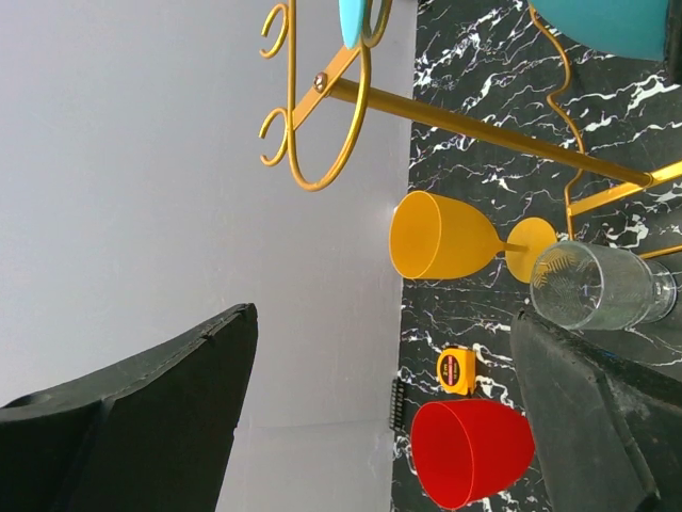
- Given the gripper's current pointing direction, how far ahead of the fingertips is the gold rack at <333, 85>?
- The remaining forward travel before the fingers are even with the gold rack at <333, 85> is 12.5 cm.
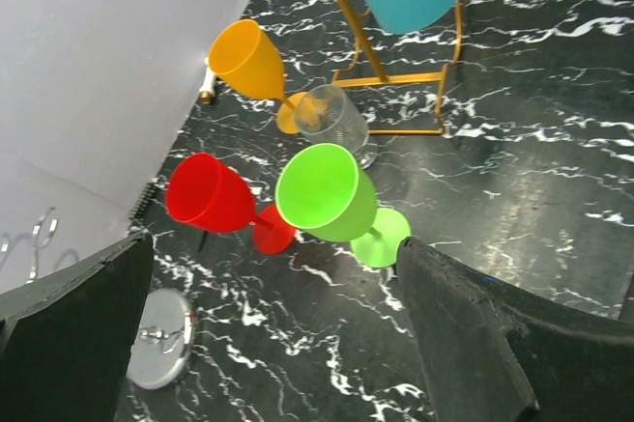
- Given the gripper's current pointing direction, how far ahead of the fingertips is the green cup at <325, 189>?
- The remaining forward travel before the fingers are even with the green cup at <325, 189> is 19.8 cm.
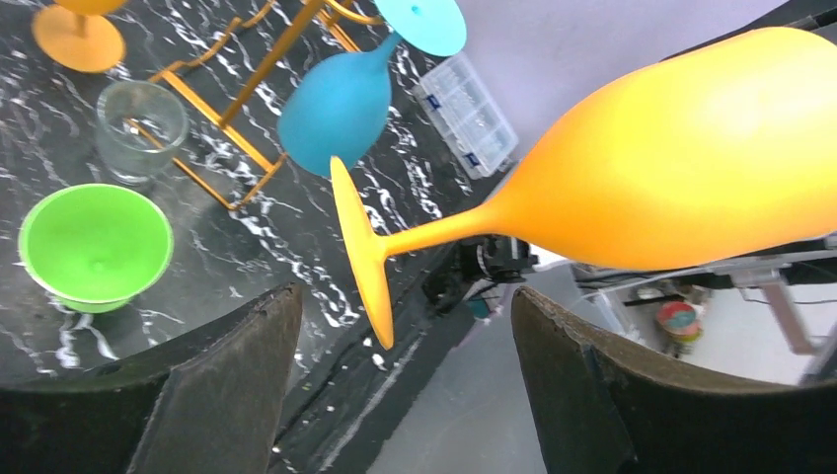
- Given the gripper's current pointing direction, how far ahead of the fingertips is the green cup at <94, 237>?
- The remaining forward travel before the fingers are even with the green cup at <94, 237> is 13.4 cm.
